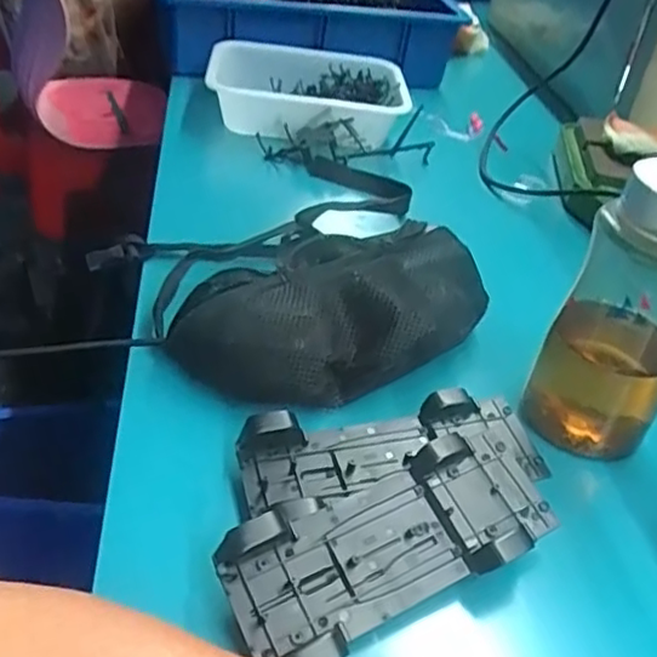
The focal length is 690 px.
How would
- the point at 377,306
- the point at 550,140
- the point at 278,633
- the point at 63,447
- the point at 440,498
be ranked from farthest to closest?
the point at 63,447 > the point at 550,140 > the point at 377,306 > the point at 440,498 > the point at 278,633

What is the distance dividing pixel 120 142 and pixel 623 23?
0.942 m

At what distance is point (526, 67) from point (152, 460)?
1.243 metres

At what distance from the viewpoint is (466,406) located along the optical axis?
48.5 centimetres

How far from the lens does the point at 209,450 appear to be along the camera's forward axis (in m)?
0.452

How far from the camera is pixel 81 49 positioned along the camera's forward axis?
1704 millimetres

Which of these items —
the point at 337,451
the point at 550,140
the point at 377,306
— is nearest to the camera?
the point at 337,451

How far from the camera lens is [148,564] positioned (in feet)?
1.266

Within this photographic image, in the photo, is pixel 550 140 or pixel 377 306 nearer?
pixel 377 306

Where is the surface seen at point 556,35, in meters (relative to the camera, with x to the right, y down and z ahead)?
(0.407, -0.522, 1.229)

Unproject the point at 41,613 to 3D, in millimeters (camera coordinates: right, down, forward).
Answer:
(-123, 123, 296)

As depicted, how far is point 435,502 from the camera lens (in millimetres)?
407

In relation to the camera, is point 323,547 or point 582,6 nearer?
point 323,547

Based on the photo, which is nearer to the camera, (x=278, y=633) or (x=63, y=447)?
(x=278, y=633)

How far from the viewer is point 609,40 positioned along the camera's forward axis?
31.79 inches

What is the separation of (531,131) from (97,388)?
71.8cm

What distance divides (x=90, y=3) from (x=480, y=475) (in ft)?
5.340

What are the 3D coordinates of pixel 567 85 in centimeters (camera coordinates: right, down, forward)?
(30.5, -31.0, 87.8)

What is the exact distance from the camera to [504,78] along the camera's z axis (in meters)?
1.270

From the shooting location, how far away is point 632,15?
2.384 feet

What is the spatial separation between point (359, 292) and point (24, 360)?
72.9 centimetres

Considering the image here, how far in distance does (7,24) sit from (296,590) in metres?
1.814

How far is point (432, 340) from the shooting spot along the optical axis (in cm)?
50.7
